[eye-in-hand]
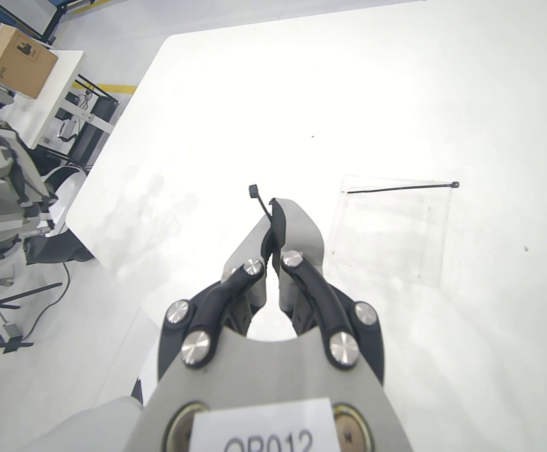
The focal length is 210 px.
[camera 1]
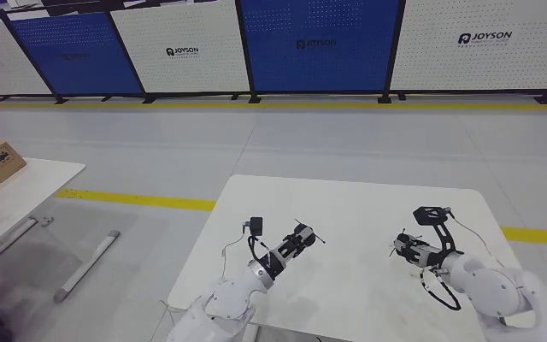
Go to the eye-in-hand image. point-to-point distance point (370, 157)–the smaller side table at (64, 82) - 161.9 centimeters
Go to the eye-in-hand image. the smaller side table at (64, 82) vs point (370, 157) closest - point (370, 157)
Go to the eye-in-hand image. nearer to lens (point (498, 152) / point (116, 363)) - point (498, 152)
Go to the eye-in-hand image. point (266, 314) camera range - 24.1 centimeters
